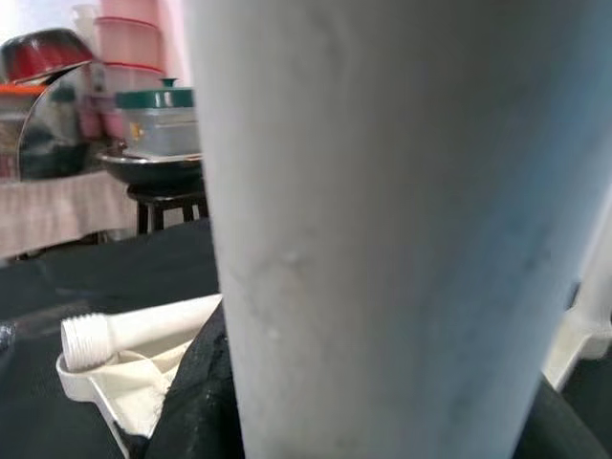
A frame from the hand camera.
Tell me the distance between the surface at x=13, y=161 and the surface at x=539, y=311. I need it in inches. 54.1
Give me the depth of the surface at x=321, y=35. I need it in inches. 1.8
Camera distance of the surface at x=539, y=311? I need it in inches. 2.4
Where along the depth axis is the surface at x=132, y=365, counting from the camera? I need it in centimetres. 36.2
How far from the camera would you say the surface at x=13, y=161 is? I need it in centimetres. 109.6
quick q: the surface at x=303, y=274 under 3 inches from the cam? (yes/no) yes
